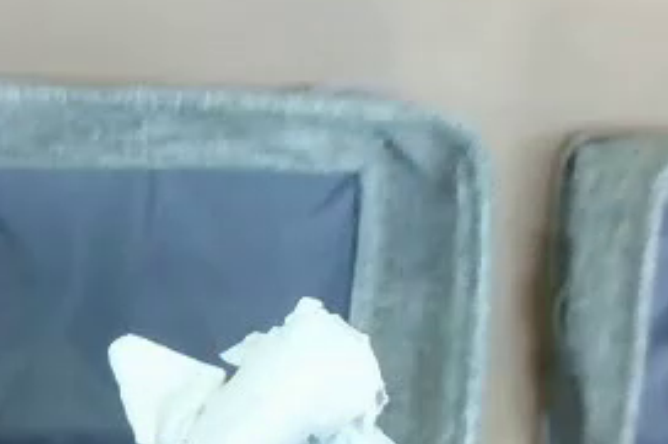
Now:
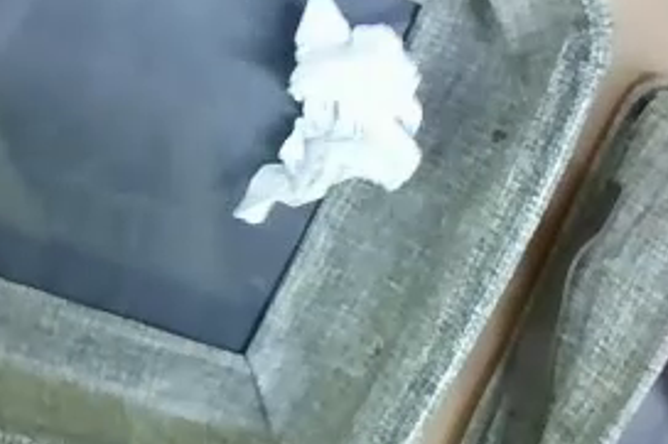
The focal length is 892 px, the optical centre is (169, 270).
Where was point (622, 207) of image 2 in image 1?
[577, 254]
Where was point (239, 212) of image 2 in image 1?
hidden
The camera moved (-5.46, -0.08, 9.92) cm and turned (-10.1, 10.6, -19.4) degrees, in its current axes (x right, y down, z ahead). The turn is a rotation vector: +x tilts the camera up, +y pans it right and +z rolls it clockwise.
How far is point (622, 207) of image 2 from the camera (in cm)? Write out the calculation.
Match in image 1: (577, 254)
Lens distortion: too large to triangulate
Estimated depth ~ 31.8 cm
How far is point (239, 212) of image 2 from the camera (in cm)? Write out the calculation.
Match in image 1: hidden, so can't triangulate
Estimated depth ~ 33.6 cm
